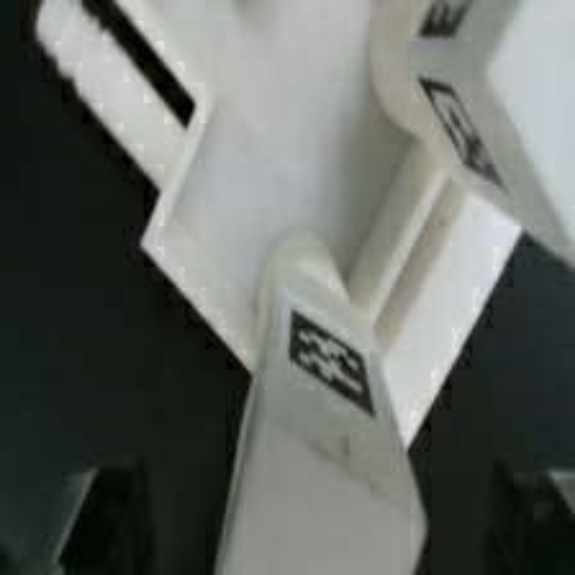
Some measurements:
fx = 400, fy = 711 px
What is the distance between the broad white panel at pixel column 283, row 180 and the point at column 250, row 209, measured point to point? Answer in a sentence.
Measured point to point, the broad white panel at pixel column 283, row 180 and the point at column 250, row 209 are 14 mm apart.
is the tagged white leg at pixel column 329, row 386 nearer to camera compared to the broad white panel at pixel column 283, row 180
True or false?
True
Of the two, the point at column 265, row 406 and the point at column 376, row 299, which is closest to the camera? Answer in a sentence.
Between the point at column 265, row 406 and the point at column 376, row 299, the one closer to the camera is the point at column 265, row 406.
